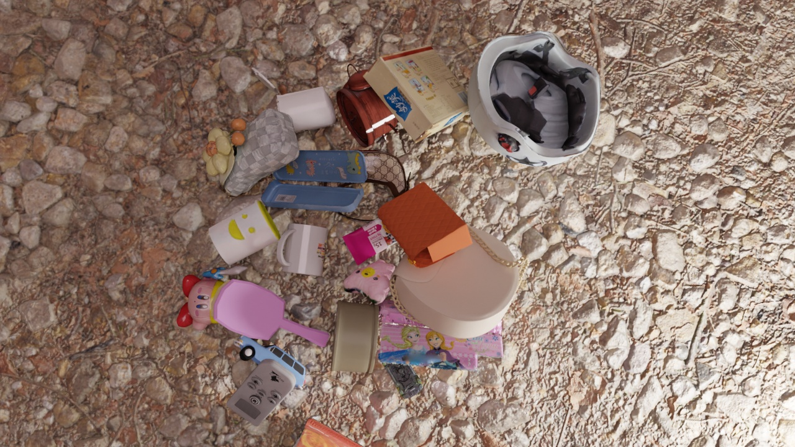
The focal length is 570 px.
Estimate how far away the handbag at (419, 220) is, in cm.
101.2
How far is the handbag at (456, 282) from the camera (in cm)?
102.8
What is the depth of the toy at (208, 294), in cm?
105.5
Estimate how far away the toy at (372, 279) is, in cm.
107.5
